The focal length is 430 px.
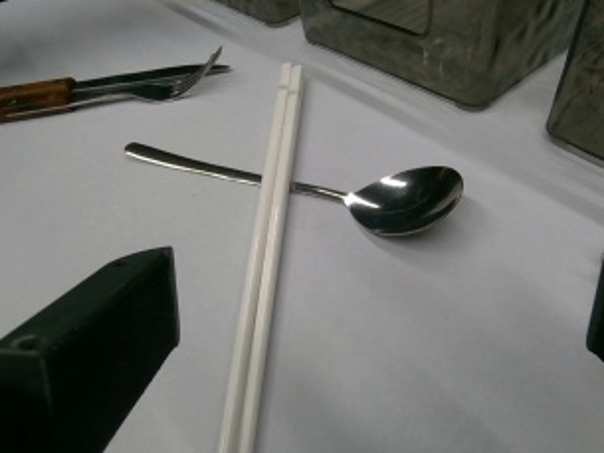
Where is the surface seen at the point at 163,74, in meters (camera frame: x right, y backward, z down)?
(-0.092, -0.297, -0.102)

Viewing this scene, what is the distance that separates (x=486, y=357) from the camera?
5.26 inches

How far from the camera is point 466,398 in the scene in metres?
0.126

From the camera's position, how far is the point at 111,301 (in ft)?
0.227

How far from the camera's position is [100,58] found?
1.132 ft

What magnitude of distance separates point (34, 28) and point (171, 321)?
43.9 cm

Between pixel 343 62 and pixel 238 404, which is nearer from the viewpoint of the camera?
pixel 238 404

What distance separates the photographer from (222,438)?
0.440 ft

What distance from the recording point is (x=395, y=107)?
0.233 metres

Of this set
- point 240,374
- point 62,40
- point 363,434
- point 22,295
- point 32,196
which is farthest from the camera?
point 62,40

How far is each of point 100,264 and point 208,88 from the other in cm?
14.1

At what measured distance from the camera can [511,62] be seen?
8.31 inches

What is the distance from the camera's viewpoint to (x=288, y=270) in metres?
0.173

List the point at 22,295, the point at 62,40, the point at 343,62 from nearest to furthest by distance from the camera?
the point at 22,295
the point at 343,62
the point at 62,40

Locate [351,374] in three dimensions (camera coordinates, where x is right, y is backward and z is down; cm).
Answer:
(1.6, -13.9, 4.8)

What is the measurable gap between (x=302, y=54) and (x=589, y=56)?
18.1 cm

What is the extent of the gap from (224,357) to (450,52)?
0.573 ft

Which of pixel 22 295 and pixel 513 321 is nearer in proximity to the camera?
pixel 513 321

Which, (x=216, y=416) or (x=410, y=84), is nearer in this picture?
(x=216, y=416)

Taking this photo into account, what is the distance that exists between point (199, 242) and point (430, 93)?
0.485 ft

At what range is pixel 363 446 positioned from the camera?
0.124 meters

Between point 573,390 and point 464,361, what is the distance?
0.032 meters

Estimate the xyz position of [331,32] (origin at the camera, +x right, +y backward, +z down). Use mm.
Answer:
(19, -274, -124)
